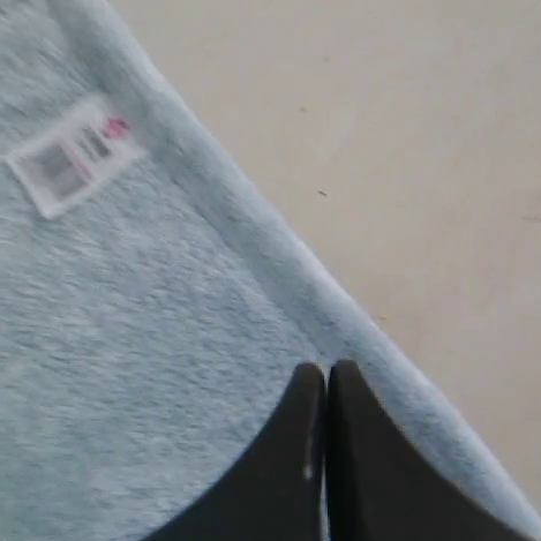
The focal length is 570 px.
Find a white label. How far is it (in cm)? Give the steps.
Position in the image: (75, 155)
Opposite edges: (27, 193), (122, 120)
Size in the image = √((122 - 27)² + (193 - 120)²) = 120 px
Physical size ≈ 5.2 cm
Depth = focal length · physical size / size in the image = 570 · 5.2 / 120 = 24.7 cm
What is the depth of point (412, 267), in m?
0.222
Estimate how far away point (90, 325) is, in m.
0.237
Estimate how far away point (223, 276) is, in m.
0.231
